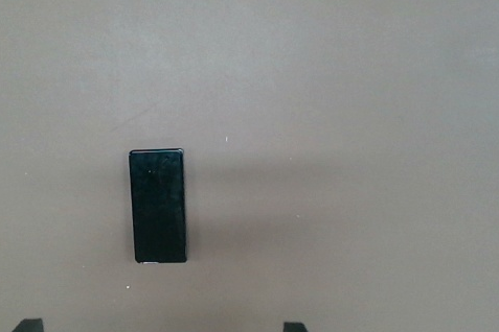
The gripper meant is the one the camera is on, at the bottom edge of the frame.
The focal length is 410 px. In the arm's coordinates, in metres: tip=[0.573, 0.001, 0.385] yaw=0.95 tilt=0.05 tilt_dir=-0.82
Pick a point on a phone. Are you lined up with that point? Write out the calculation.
Phone: pixel (155, 169)
Going straight down, the gripper lands at: (185, 182)
Gap right in the picture ≈ -0.040 m
Gap up in the picture ≈ 0.020 m
Picture right, in the arm's axes = (cos(yaw), sin(yaw)) = (cos(0.95), sin(0.95)) = (0.582, 0.813)
Picture up, in the arm's axes = (-sin(yaw), cos(yaw)) = (-0.813, 0.582)
Move = gap right × picture right + gap up × picture up = -0.040 × (0.582, 0.813) + 0.020 × (-0.813, 0.582) = (-0.040, -0.021) m
Goal = tip + move = (0.573, 0.001) + (-0.040, -0.021) = (0.533, -0.020) m
Length of the move = √((-0.040)² + (-0.021)²) = 0.045 m
Lined up (within 0.02 m)? 0.045 ≥ 0.02, so no
